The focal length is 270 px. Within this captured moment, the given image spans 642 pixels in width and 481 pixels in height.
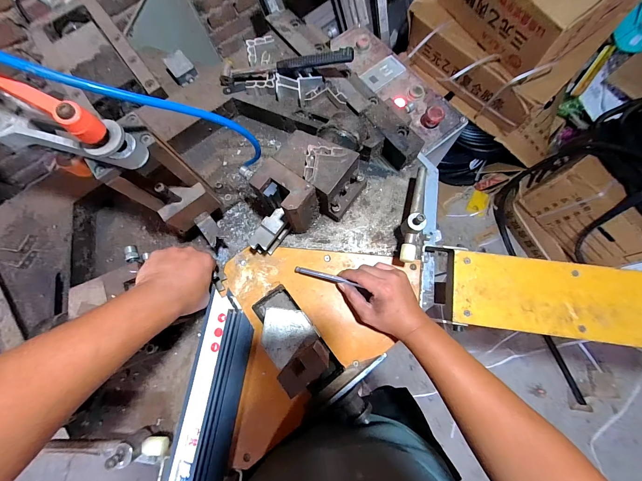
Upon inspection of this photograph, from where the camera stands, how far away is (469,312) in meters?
0.44

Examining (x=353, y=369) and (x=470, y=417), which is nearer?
(x=470, y=417)

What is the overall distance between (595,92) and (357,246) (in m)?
2.00

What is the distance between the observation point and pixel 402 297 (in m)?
0.39

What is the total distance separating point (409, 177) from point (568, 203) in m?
1.03

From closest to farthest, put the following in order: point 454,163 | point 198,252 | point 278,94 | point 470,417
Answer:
point 470,417 < point 198,252 < point 278,94 < point 454,163

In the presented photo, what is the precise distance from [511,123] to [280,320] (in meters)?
1.33

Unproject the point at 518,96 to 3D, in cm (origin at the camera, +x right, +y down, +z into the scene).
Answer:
(75.2, -55.0, 104.1)

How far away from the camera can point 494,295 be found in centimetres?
44.4

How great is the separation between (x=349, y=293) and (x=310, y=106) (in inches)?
13.29

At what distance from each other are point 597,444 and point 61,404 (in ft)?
6.30

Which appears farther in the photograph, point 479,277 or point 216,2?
point 216,2

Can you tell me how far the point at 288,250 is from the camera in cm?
47.9

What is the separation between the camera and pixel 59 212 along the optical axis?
1.554 ft

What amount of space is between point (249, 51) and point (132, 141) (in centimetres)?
36.1

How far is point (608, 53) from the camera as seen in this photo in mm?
1400

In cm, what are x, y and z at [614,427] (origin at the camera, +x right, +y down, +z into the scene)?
(132.8, 84.8, 123.5)

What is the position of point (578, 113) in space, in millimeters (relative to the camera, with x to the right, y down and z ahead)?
(1458, -718, 1544)

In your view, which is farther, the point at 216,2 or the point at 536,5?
the point at 216,2

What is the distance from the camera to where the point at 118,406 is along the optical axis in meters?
0.45

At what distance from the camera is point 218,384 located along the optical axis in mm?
400

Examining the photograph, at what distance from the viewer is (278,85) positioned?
48.5 cm

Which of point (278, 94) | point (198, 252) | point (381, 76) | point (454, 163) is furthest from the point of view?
point (454, 163)
